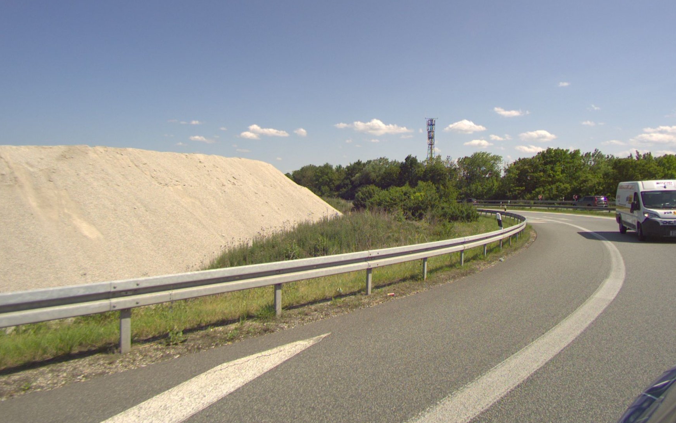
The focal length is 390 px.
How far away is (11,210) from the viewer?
2303 cm

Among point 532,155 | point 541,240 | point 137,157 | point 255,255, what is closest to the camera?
point 541,240

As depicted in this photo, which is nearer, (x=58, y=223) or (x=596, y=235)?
(x=596, y=235)

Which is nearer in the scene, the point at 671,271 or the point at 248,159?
the point at 671,271

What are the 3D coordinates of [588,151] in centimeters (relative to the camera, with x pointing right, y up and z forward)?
(4547, 1042, 6945)

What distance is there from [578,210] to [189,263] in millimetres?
39876

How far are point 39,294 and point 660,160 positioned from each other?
7344 cm

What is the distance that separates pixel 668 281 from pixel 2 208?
30177 millimetres

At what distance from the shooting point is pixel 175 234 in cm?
2821

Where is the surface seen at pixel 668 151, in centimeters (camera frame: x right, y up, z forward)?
(4714, 818, 5439)

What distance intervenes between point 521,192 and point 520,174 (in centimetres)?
385

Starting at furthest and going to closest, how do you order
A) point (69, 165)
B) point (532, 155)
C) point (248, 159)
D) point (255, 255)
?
point (532, 155), point (248, 159), point (69, 165), point (255, 255)

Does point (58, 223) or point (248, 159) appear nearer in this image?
point (58, 223)

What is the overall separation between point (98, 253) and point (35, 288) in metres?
3.98

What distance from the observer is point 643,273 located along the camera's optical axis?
8504mm

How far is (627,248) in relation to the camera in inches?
509

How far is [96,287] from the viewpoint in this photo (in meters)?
21.6

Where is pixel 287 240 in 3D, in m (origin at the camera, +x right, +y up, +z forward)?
(-3.30, -1.84, 25.43)

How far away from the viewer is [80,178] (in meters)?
28.2

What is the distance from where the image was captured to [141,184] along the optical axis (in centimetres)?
3155

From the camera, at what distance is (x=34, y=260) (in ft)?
69.3

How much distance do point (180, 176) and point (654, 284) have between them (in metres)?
35.2

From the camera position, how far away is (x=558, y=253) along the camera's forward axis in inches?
486
